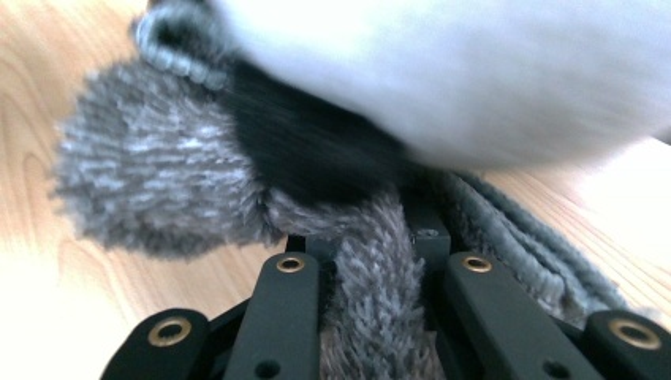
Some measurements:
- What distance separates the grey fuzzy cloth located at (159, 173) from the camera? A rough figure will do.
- Around 8 cm.
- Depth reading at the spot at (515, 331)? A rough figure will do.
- I'd say 5 cm.
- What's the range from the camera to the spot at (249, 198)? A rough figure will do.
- Roughly 8 cm.
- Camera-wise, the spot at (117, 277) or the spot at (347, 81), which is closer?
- I'd say the spot at (347, 81).
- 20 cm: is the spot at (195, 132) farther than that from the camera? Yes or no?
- No.
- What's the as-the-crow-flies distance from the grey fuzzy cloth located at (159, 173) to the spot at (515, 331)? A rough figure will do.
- Best guess: 8 cm.
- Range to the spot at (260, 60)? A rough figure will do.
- I'd say 8 cm.
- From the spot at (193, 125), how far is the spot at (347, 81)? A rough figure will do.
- My estimate is 4 cm.
